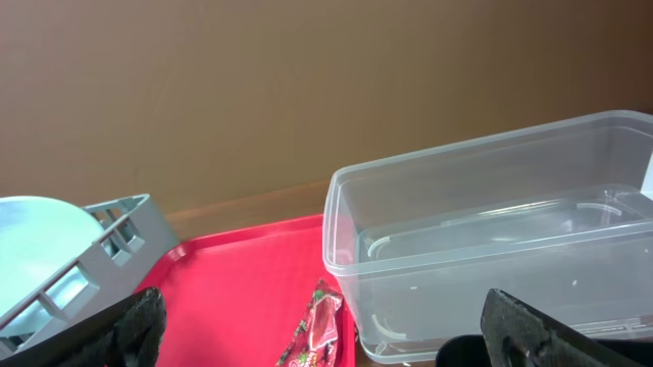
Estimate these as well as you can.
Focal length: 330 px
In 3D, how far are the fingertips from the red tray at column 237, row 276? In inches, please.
14 inches
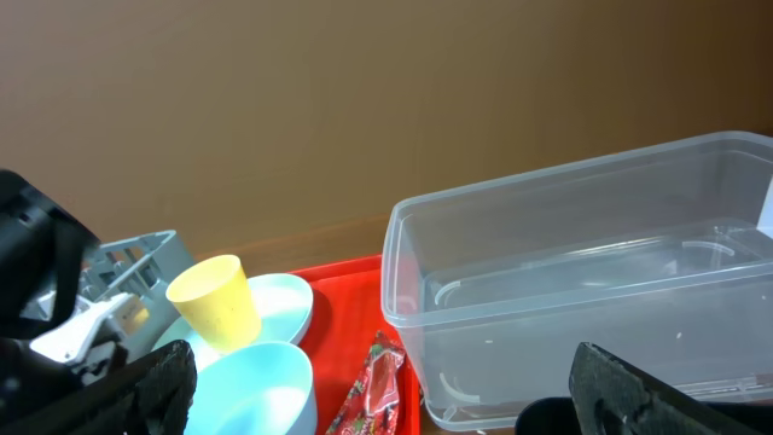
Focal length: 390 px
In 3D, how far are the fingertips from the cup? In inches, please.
12 inches
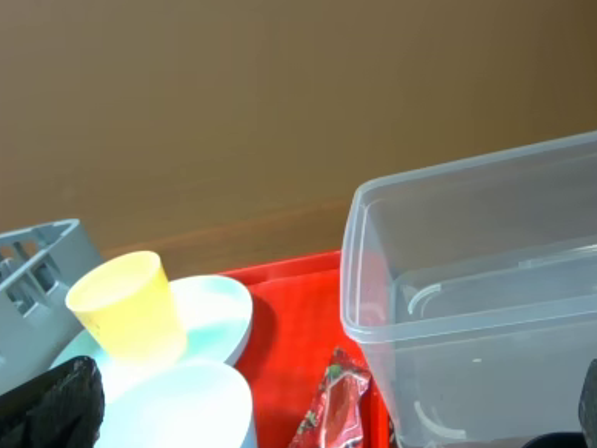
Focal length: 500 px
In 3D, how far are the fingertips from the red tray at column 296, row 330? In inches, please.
13 inches
